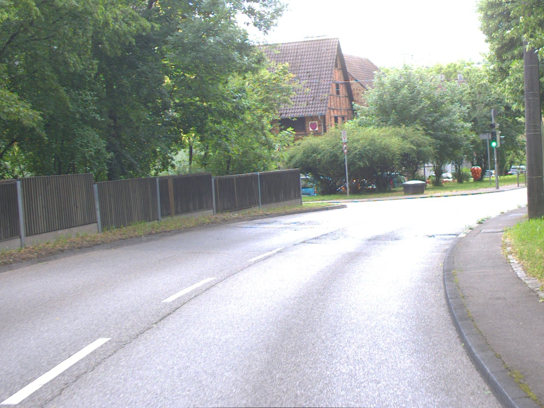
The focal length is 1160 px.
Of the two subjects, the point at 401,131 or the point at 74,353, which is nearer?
the point at 74,353

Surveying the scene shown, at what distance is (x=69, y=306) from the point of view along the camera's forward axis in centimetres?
1344

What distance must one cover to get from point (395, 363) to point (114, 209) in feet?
49.5

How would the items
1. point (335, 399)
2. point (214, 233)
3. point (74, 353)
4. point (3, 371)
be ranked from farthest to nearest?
point (214, 233), point (74, 353), point (3, 371), point (335, 399)

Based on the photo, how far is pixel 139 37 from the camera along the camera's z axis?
957 inches

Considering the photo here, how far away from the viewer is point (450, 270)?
18.1 m

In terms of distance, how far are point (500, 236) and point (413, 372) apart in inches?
593

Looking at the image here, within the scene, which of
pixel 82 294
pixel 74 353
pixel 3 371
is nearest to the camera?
pixel 3 371

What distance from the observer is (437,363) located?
956 centimetres

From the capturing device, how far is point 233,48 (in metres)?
26.5

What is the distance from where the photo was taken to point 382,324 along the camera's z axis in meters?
12.0

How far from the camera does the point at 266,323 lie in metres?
11.9

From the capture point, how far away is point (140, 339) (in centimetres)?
1074

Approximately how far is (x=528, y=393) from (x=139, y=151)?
24.1 metres

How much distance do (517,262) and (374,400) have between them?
10.1 m

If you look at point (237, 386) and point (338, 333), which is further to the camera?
point (338, 333)

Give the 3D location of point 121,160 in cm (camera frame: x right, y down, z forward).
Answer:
(-364, -104, 2826)

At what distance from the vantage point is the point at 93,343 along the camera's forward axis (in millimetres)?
10412

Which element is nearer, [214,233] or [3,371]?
[3,371]

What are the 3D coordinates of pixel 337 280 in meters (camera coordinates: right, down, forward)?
(0.92, 1.07, 16.31)

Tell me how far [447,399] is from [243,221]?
23380mm

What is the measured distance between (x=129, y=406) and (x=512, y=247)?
1383 cm

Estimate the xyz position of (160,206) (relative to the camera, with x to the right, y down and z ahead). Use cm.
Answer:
(-258, 5, 2703)
